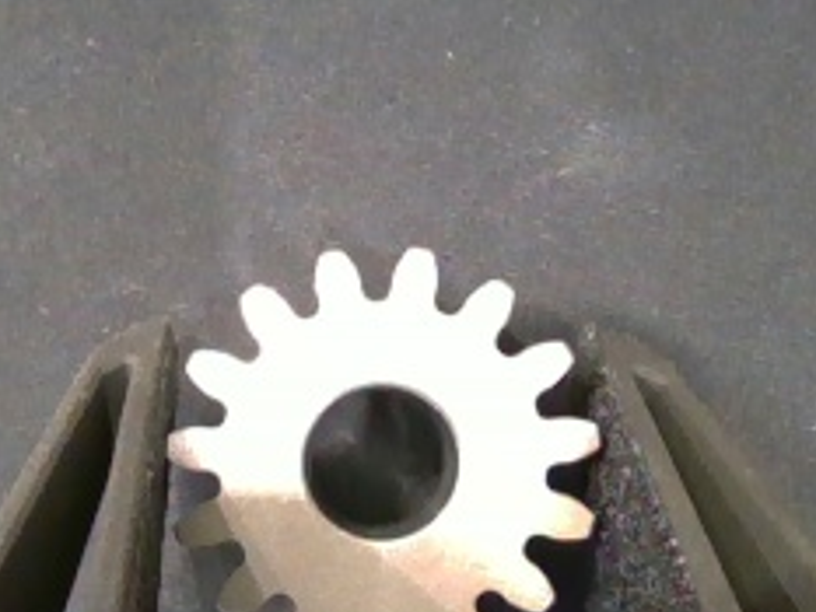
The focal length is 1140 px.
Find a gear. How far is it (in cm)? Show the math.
Pixel: (383, 543)
Endpoints: (212, 472), (587, 457)
Apparent span = √((587 - 212)² + (472 - 457)²) = 375 px
Physical span ≈ 3.7 cm
Depth = focal length × physical span / apparent span = 1140 × 3.7 / 375 = 11.2 cm
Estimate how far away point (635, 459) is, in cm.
10.4
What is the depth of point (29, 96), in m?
0.138
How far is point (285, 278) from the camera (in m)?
0.136
